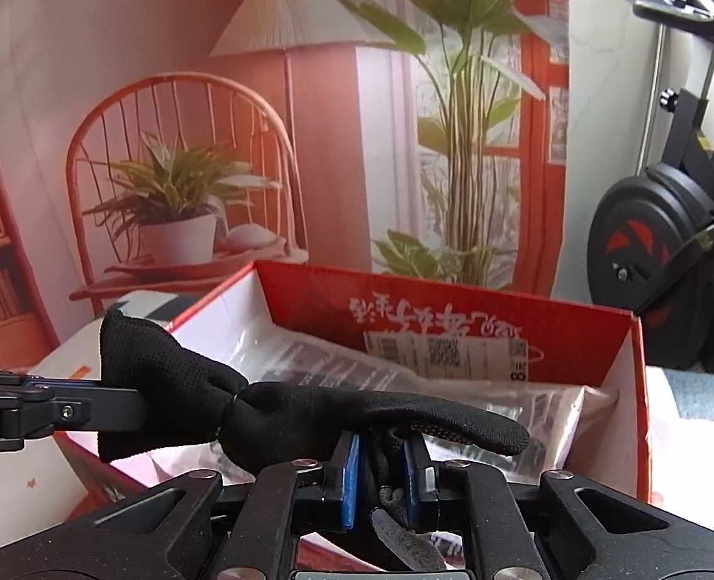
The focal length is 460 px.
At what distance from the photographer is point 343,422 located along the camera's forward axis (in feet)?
0.432

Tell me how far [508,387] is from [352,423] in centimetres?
20.9

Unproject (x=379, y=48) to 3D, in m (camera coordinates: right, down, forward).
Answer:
(0.033, -0.406, 0.717)

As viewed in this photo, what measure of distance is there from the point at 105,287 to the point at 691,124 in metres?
1.240

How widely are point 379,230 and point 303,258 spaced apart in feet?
0.495

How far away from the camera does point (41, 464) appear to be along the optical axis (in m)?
0.381

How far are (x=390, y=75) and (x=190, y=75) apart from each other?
13.14 inches

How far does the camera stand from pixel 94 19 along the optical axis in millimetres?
611

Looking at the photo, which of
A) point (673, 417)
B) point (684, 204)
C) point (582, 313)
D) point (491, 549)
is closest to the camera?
point (491, 549)

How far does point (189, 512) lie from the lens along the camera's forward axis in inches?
2.86

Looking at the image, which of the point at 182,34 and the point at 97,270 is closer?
the point at 182,34

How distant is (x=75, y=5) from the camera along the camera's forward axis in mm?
590

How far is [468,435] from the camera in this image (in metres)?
0.121

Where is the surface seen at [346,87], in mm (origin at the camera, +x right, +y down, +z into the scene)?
(-21, -342, 743)

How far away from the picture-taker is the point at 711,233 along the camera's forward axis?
73.8 centimetres

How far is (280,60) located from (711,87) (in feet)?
2.881

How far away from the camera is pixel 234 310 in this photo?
1.284 ft

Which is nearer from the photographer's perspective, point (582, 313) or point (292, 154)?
point (582, 313)

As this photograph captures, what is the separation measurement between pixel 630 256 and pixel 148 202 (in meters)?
1.082

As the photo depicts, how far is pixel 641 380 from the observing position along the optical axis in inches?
9.06

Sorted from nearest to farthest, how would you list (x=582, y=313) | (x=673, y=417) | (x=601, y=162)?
(x=582, y=313) < (x=673, y=417) < (x=601, y=162)

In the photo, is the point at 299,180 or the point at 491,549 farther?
the point at 299,180

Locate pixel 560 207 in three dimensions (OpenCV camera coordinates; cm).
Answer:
(41.0, -17.5, 88.9)
